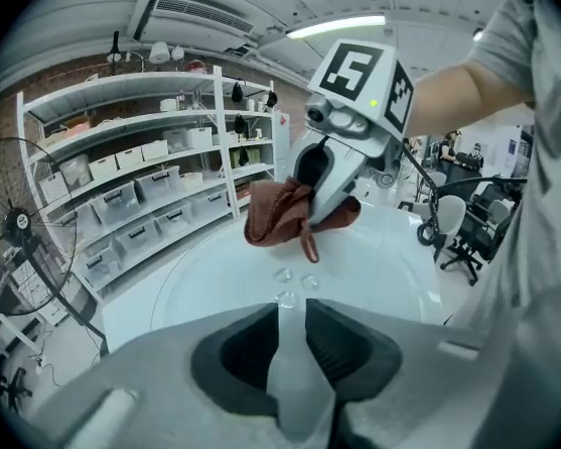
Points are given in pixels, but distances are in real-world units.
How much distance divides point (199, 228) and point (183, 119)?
4.494 ft

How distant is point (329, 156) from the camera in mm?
148

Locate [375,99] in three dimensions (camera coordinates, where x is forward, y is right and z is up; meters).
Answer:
(0.084, 0.070, 0.096)

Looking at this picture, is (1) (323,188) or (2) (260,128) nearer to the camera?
(1) (323,188)

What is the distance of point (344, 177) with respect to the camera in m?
0.14

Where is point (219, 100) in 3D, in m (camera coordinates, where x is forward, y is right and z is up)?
(1.421, -0.725, 1.419)

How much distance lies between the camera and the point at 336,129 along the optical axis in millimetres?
132

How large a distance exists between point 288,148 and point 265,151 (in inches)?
21.42

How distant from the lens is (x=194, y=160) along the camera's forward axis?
1.99m

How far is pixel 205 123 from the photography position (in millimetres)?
1877

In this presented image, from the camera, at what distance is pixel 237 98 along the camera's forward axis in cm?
156.4

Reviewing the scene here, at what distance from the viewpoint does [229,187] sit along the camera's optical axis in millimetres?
1942

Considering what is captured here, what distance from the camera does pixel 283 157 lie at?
2.75m

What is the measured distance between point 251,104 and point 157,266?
7.924 feet

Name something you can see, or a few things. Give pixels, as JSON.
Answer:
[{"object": "glass turntable plate", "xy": [384, 267]}]

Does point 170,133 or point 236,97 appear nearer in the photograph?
point 170,133

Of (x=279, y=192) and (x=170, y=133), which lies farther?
(x=170, y=133)

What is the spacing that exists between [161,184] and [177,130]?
1.846 feet
